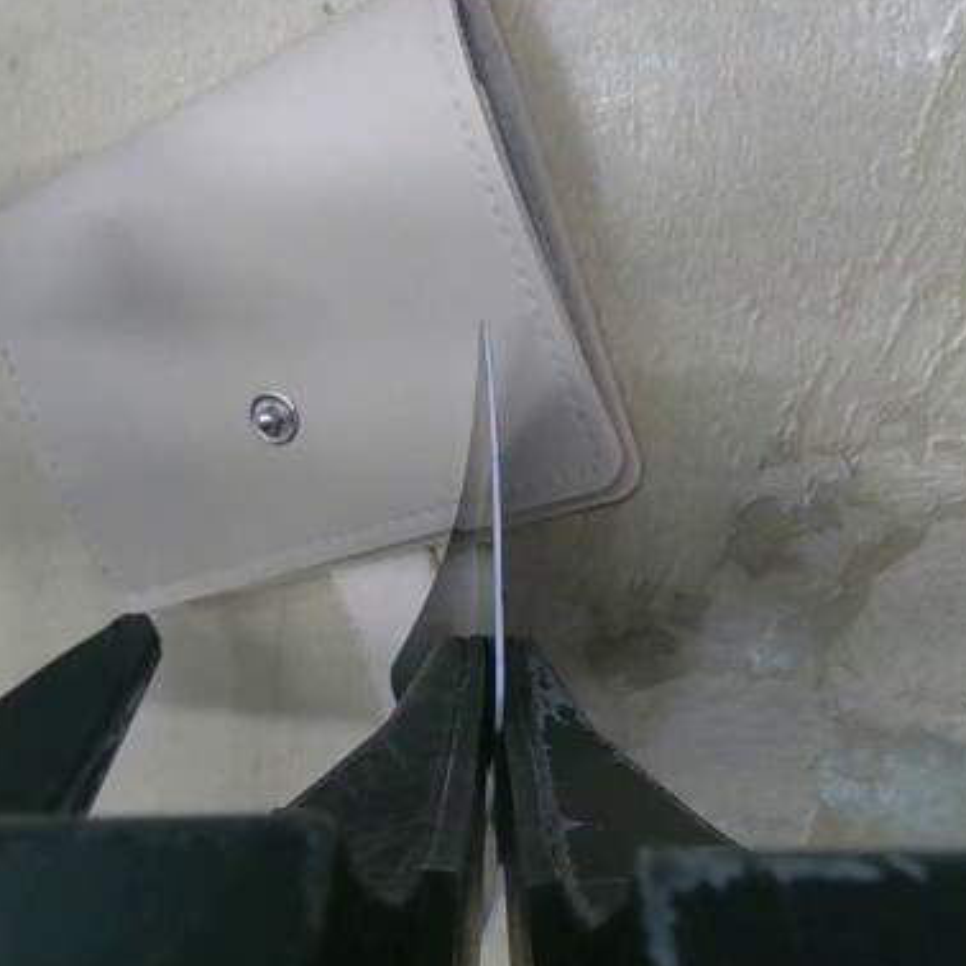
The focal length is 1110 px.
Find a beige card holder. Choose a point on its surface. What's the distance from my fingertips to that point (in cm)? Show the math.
Where the fingertips would meet: at (497, 675), depth ≈ 14.8 cm
Beige card holder: at (277, 251), depth ≈ 16.6 cm
Forward = object depth − fingertip depth = 16.6 − 14.8 = 1.8 cm
Right of the fingertips ≈ -3.3 cm
Down from the fingertips ≈ -6.0 cm
Total distance = √(forward² + right² + down²) = √(1.8² + (-3.3)² + (-6.0)²) = 7.1 cm
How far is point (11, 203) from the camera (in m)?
0.209
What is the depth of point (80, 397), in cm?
19.3
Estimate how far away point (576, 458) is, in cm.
15.9
